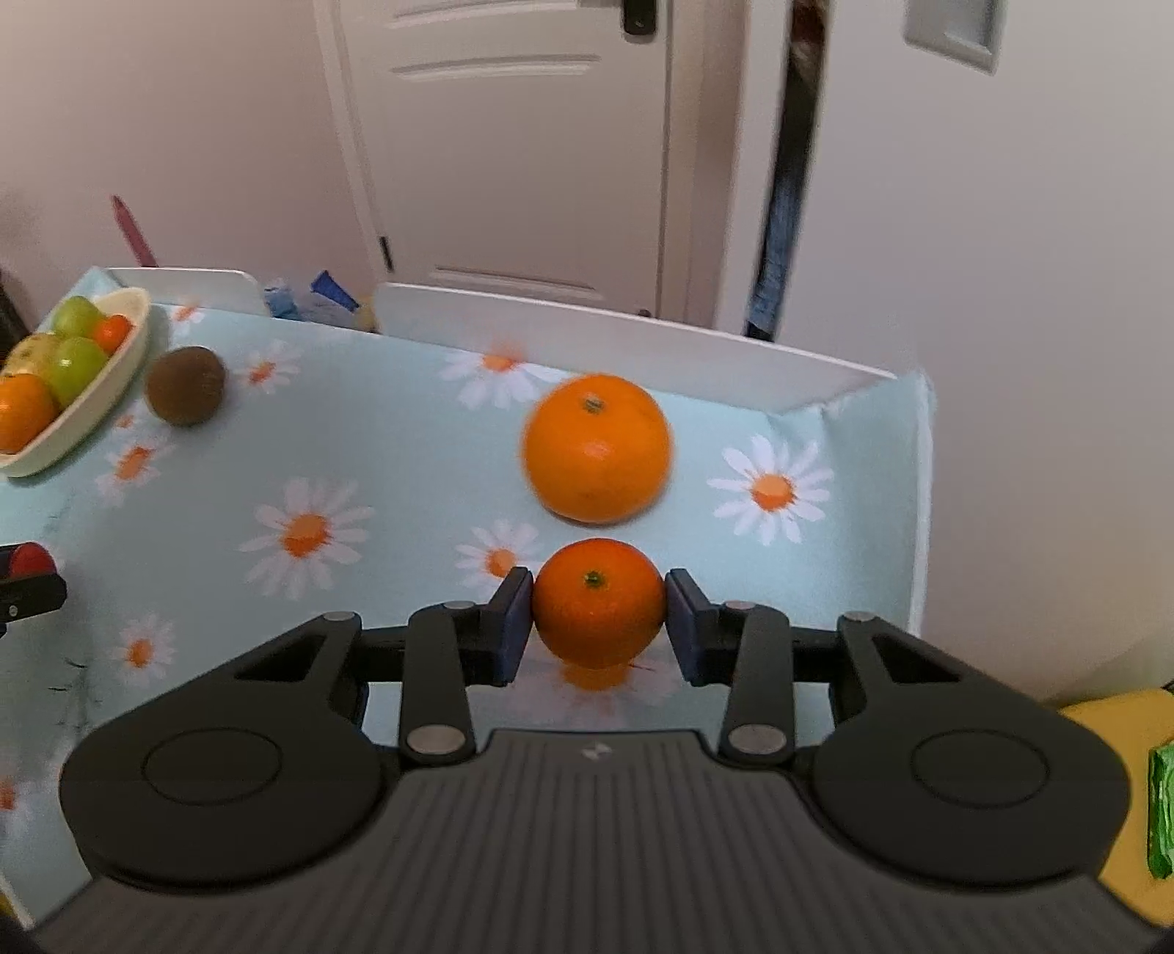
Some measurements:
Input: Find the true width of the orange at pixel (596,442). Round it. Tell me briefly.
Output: roughly 6 cm
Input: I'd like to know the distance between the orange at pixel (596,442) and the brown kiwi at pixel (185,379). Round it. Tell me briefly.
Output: Around 24 cm, point to point.
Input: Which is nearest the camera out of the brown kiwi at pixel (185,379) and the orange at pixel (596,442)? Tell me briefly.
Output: The orange is nearer.
